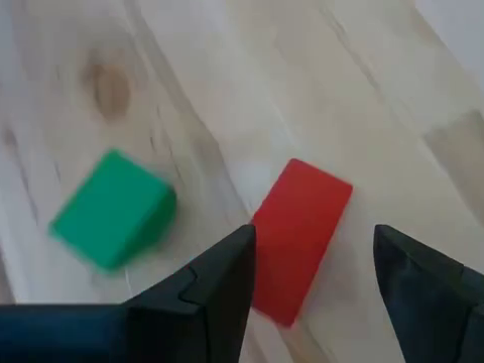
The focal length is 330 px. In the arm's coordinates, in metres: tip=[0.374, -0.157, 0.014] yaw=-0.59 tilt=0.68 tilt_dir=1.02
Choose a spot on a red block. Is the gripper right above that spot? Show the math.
Red block: at (301, 237)
Going straight down, the gripper lands at: (316, 249)
Gap right in the image ≈ -0.005 m
Gap up in the image ≈ 0.004 m
Image right, in the arm's axes = (cos(yaw), sin(yaw)) = (cos(-0.59), sin(-0.59)) = (0.831, -0.556)
Image up, in the arm's axes = (-sin(yaw), cos(yaw)) = (0.556, 0.831)
Move = gap right × image right + gap up × image up = -0.005 × (0.831, -0.556) + 0.004 × (0.556, 0.831) = (-0.002, 0.006) m
Target = tip + move = (0.374, -0.157) + (-0.002, 0.006) = (0.372, -0.151) m
Length of the move = √((-0.002)² + 0.006²) = 0.006 m
Lined up (within 0.02 m)? 0.006 < 0.02, so yes
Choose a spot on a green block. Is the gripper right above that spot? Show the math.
Green block: at (113, 210)
Going straight down, the gripper lands at: (316, 249)
Gap right in the image ≈ -0.072 m
Gap up in the image ≈ 0.011 m
Image right, in the arm's axes = (cos(yaw), sin(yaw)) = (cos(-0.59), sin(-0.59)) = (0.831, -0.556)
Image up, in the arm's axes = (-sin(yaw), cos(yaw)) = (0.556, 0.831)
Move = gap right × image right + gap up × image up = -0.072 × (0.831, -0.556) + 0.011 × (0.556, 0.831) = (-0.054, 0.049) m
Target = tip + move = (0.374, -0.157) + (-0.054, 0.049) = (0.320, -0.108) m
Length of the move = √((-0.054)² + 0.049²) = 0.073 m
Lined up (within 0.02 m)? 0.073 ≥ 0.02, so no
